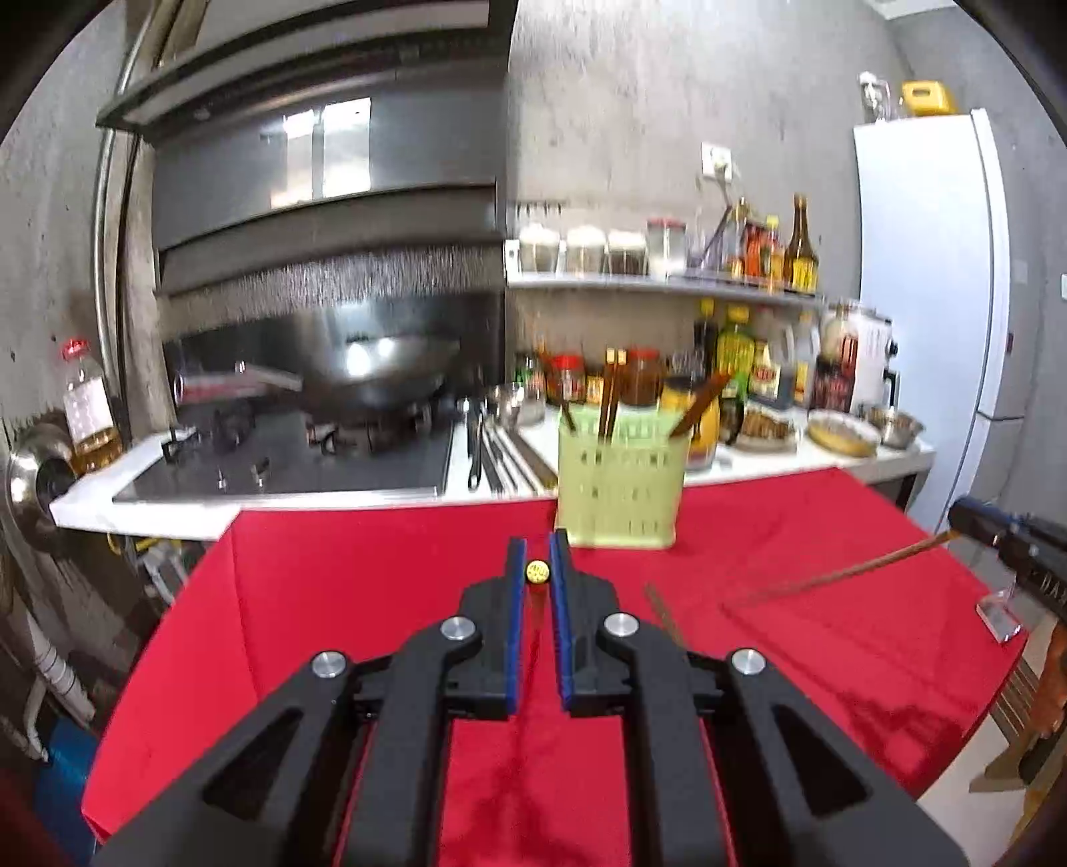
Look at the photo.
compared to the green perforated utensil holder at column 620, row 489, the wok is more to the left in this shot.
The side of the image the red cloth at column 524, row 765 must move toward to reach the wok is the left.
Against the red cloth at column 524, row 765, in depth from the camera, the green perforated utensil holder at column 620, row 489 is farther.
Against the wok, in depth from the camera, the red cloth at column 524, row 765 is closer.
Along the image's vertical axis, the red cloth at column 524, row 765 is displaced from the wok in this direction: down.
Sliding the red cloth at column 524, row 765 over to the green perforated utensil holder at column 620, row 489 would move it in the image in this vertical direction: up.
